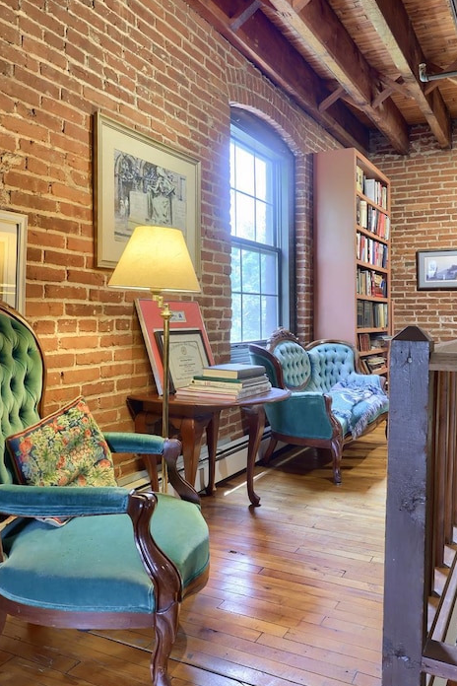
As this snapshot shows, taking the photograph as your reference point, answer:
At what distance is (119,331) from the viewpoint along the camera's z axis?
2842 millimetres

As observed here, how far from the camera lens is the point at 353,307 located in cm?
503

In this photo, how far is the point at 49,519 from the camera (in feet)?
6.07

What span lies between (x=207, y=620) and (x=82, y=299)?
147 centimetres

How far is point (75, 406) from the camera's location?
2.04m

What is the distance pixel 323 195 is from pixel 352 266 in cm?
74

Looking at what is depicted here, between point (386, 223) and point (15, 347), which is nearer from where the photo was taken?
point (15, 347)

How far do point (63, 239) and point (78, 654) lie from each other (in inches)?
64.6

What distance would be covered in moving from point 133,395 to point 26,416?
0.99m

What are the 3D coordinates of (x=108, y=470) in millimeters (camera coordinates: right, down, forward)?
(-433, 461, 2022)

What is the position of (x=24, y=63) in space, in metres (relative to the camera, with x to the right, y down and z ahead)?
(-0.85, -1.16, 2.23)

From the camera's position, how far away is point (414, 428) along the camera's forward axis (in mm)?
1520

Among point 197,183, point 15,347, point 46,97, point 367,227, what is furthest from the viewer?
point 367,227

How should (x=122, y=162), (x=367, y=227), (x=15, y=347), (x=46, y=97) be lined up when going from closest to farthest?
(x=15, y=347) < (x=46, y=97) < (x=122, y=162) < (x=367, y=227)

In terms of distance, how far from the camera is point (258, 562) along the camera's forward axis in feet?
8.25

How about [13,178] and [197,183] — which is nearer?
[13,178]

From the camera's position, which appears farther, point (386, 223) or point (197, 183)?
point (386, 223)

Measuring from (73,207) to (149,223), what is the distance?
54cm

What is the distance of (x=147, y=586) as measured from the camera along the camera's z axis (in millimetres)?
1536

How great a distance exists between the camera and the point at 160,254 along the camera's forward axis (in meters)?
2.21

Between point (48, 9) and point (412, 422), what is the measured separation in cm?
227

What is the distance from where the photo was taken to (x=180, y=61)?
3.22 meters

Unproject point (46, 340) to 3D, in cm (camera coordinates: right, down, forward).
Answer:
(-79, -1, 241)
